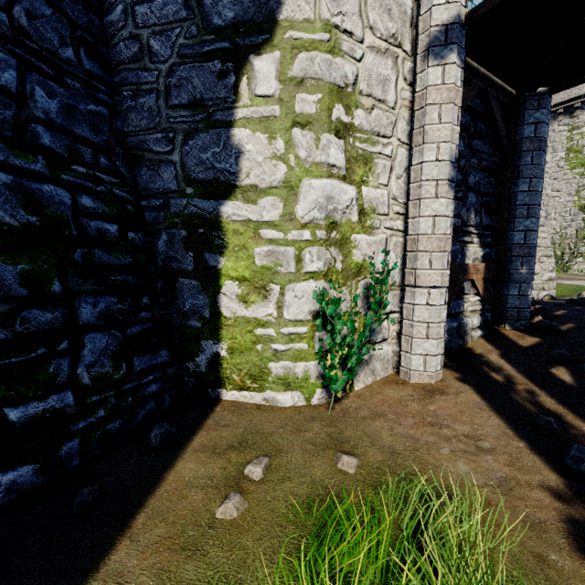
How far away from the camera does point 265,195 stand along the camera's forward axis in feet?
12.0

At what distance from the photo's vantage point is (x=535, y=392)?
3895 millimetres

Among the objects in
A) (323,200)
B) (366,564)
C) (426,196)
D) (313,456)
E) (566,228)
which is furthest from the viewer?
(566,228)

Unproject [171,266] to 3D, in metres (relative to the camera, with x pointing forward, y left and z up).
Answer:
(4.04, 1.67, 0.36)

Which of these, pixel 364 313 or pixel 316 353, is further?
pixel 364 313

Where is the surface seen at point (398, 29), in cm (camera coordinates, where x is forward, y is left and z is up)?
(404, -146, 363)

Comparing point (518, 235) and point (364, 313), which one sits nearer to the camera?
point (364, 313)

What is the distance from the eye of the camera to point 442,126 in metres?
3.93

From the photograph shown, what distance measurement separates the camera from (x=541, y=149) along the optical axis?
5.43m

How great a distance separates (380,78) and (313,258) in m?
2.64

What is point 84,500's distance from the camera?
228cm

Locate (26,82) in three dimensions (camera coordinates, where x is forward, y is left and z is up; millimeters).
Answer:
(3045, 2774, 2184)

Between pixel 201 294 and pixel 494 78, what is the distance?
6.12 m

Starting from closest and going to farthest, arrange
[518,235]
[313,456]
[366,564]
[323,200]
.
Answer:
[366,564], [313,456], [323,200], [518,235]

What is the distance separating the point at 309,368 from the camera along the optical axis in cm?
388

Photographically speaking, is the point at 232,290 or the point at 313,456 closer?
the point at 313,456

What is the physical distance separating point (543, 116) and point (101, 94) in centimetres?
729

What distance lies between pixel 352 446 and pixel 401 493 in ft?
2.23

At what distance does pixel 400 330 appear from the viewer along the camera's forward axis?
457cm

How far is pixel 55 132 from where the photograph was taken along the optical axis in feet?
10.4

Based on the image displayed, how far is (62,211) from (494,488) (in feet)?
15.8

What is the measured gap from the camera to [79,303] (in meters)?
2.96

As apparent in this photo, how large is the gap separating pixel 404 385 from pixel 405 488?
220cm
